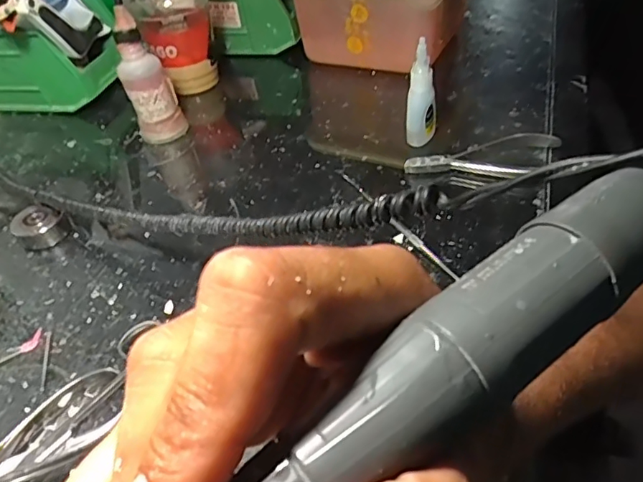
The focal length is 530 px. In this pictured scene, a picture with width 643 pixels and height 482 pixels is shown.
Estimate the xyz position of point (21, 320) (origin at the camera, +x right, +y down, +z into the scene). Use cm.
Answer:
(-19.9, 5.3, 36.2)

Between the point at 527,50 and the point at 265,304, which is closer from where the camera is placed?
the point at 265,304

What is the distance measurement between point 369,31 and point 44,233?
34.9cm

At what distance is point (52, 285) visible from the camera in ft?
1.26

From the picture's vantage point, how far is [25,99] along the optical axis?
0.58 metres

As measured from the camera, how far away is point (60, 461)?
27.2 cm

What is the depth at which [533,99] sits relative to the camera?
47.9cm

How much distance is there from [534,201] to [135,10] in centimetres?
41.1

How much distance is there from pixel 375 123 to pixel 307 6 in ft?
0.50

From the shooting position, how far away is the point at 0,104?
0.60 meters

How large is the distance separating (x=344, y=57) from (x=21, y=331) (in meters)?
0.40

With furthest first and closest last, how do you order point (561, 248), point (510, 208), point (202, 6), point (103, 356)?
point (202, 6)
point (510, 208)
point (103, 356)
point (561, 248)

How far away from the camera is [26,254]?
1.348ft

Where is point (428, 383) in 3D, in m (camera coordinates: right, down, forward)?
(0.020, 0.026, 0.097)

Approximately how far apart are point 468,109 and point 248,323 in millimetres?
440

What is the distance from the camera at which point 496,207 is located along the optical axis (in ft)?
1.24

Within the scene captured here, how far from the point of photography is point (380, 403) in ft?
0.31

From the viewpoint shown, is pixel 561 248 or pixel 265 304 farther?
pixel 561 248

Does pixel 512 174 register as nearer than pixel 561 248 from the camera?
No

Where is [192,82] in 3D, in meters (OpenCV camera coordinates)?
(-0.136, -0.169, 0.570)

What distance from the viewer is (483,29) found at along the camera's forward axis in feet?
1.97

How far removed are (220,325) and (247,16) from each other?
58.5 cm

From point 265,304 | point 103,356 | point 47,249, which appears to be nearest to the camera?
point 265,304
